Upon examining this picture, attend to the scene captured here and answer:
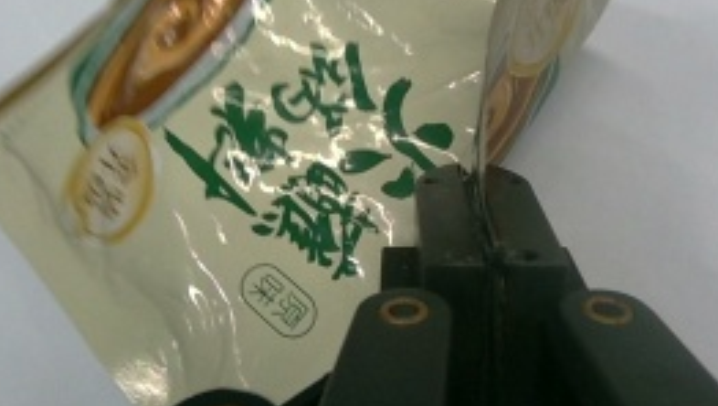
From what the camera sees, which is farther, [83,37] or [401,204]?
[83,37]

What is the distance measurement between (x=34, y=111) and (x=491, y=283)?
13.4 centimetres

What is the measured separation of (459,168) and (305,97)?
40mm

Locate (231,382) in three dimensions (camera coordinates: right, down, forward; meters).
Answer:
(-0.026, 0.037, 0.125)

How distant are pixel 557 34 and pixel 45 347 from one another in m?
0.132

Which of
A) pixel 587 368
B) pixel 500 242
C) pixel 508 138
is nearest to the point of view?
pixel 587 368

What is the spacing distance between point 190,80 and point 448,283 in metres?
0.089

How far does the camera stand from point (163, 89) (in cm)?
14.3

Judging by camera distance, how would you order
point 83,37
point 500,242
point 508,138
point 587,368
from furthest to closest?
point 83,37 > point 508,138 > point 500,242 > point 587,368

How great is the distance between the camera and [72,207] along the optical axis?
0.483 feet

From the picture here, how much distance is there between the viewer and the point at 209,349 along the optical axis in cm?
12.8

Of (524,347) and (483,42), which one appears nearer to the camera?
(524,347)

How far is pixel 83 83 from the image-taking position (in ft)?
0.510

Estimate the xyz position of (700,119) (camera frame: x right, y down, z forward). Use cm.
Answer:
(7.3, -1.8, 12.0)

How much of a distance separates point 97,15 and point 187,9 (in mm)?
51

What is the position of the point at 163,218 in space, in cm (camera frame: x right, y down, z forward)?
(-4.3, 0.3, 13.6)

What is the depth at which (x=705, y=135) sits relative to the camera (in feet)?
0.389

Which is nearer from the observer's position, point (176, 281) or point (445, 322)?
point (445, 322)

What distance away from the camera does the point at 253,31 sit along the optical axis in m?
0.141

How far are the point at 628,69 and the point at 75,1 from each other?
163 mm

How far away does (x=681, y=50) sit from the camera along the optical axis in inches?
5.01

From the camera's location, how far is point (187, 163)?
0.136 metres

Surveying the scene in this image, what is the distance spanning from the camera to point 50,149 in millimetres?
154
